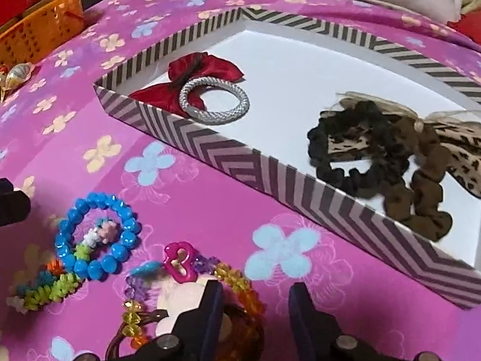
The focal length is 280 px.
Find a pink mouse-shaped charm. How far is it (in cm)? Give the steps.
Location: (178, 252)
Edge pixels: (178, 242), (181, 283)
Span in the image = √((181 - 178)² + (283 - 242)²) = 41 px
Actual span ≈ 2.1 cm
Distance from the camera = focal length · actual span / span in the image = 280 · 2.1 / 41 = 14.3 cm
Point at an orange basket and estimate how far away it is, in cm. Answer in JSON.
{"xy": [53, 24], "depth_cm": 37.8}
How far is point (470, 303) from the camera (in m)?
0.108
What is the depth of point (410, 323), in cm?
11.9
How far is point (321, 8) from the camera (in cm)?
33.7
